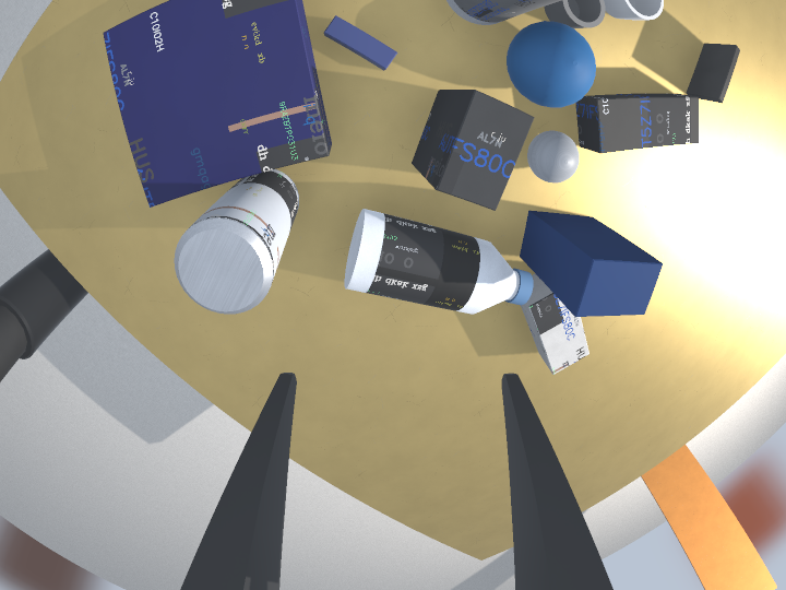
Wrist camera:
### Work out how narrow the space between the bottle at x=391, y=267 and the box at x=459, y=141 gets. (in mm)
around 37 mm

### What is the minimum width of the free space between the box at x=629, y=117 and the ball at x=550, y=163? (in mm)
around 18 mm

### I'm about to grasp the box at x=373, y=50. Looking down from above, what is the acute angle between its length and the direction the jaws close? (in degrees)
around 34 degrees

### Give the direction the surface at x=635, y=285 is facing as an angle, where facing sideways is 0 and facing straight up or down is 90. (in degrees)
around 90 degrees

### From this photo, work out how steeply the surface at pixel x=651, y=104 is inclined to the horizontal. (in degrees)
around 0 degrees

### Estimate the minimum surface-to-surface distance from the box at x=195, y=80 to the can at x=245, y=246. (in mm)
around 5 mm

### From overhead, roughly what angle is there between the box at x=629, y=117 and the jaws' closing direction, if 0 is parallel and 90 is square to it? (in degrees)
around 12 degrees

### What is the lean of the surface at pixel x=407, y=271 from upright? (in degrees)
around 83 degrees

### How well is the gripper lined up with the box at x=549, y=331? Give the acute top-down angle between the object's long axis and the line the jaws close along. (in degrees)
around 62 degrees

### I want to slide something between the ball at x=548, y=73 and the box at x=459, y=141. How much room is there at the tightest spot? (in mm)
around 23 mm

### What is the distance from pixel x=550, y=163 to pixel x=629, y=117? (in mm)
around 88 mm

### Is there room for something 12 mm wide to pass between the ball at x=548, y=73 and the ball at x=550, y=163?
yes

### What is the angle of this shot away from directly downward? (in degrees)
around 30 degrees

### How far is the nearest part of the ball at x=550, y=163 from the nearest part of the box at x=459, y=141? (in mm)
around 41 mm

